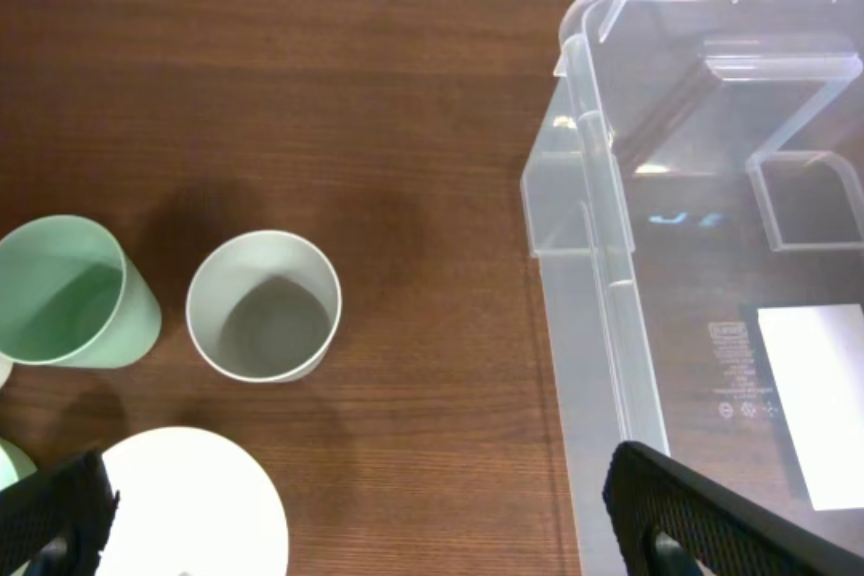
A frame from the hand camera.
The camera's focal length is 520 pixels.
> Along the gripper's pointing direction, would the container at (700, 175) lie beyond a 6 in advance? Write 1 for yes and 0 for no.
1
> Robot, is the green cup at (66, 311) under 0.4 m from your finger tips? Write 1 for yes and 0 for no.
1
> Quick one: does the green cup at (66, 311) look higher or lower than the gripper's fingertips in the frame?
higher
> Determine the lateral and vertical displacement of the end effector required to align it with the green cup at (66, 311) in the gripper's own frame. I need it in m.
left 0.187, then down 0.082
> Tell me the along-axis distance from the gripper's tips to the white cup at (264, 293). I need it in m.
0.231
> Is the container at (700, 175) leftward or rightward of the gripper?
right
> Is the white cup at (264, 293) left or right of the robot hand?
left
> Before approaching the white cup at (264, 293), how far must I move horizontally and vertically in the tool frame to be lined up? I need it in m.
left 0.065, then down 0.079
